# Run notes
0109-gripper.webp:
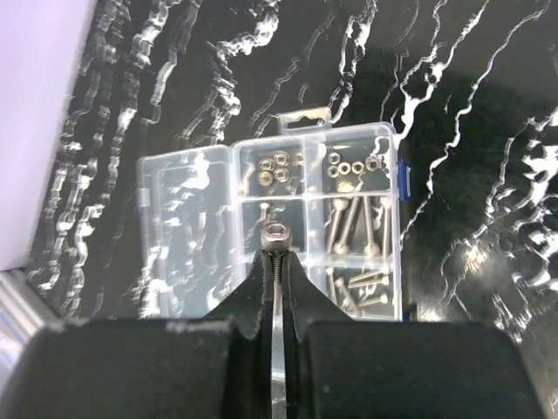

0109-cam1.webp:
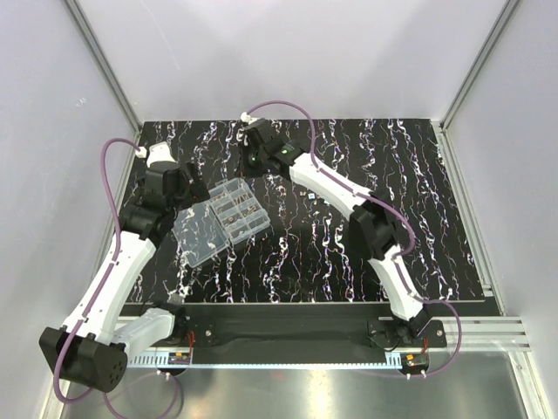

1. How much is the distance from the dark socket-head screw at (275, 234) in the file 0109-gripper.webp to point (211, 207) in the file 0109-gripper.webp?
21.8 centimetres
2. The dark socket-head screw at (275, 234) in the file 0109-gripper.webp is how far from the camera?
14.2 centimetres
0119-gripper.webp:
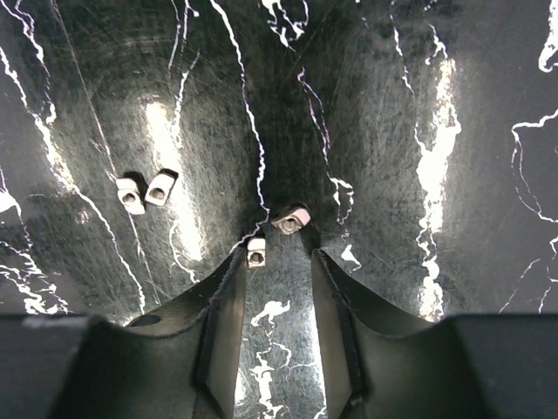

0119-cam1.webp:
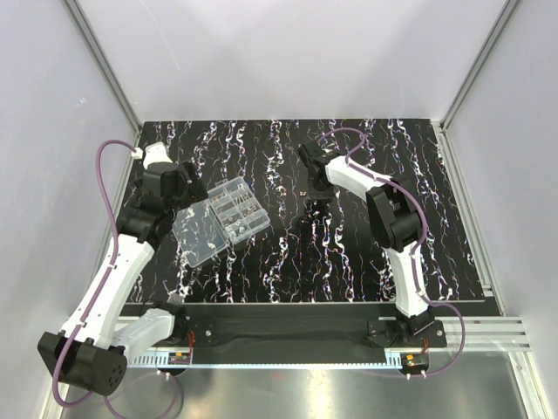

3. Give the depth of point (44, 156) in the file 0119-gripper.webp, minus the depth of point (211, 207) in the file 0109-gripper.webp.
-21.9 centimetres
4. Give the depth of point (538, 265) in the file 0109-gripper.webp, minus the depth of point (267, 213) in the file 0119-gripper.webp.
8.6 centimetres
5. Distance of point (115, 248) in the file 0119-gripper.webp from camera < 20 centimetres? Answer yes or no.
yes
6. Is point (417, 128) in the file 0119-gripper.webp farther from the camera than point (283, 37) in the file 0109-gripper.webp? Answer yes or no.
no
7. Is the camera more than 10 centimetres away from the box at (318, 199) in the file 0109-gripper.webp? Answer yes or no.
yes
